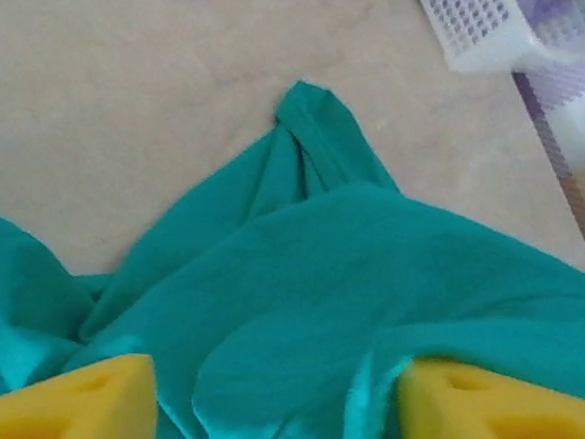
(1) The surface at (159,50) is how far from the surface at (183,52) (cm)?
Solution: 2.0
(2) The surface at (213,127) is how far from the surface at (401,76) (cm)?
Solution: 24.3
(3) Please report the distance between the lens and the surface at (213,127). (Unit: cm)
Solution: 38.2
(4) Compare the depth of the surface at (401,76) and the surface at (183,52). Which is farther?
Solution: surface at (401,76)
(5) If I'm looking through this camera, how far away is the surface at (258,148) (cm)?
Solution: 39.5
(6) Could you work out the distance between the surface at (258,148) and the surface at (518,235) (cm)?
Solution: 32.5
